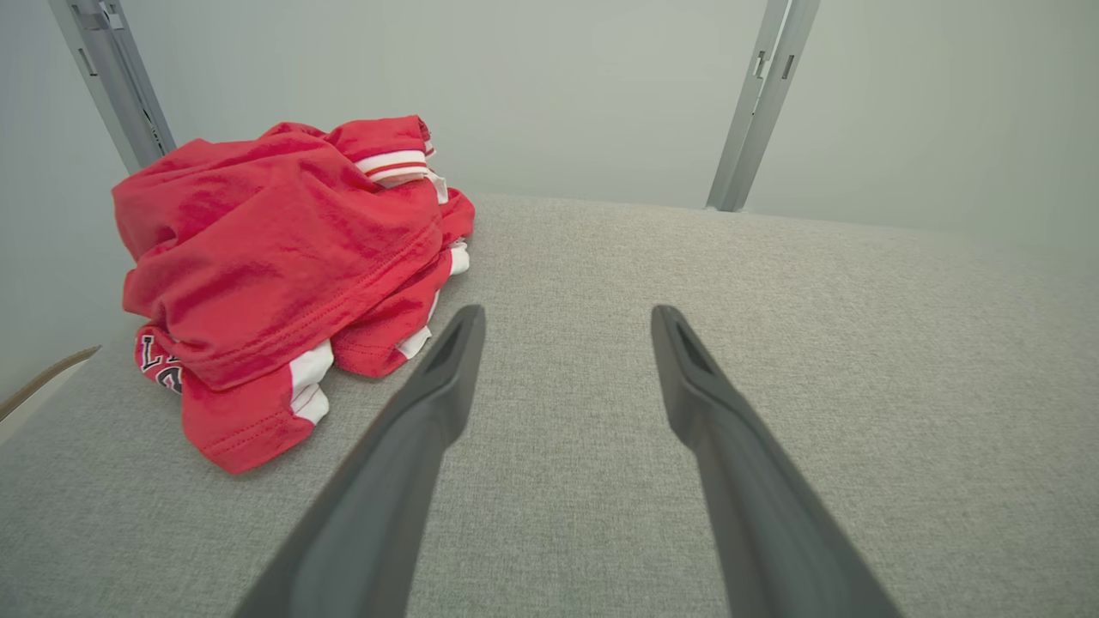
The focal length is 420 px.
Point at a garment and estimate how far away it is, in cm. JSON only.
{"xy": [276, 265], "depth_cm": 21.2}
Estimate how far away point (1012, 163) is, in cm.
71.6
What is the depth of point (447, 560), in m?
0.180
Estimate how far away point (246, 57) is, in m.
0.639
